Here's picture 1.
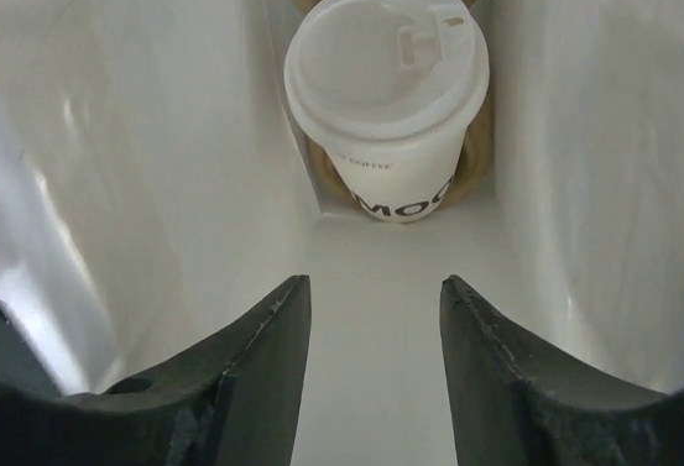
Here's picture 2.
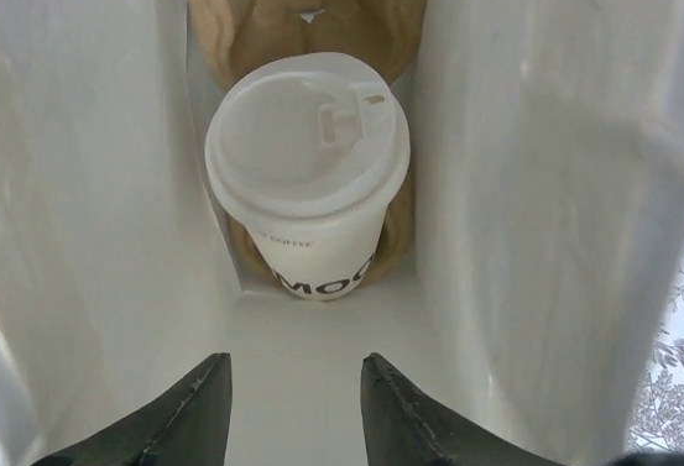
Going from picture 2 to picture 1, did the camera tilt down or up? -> down
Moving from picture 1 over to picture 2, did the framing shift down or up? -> up
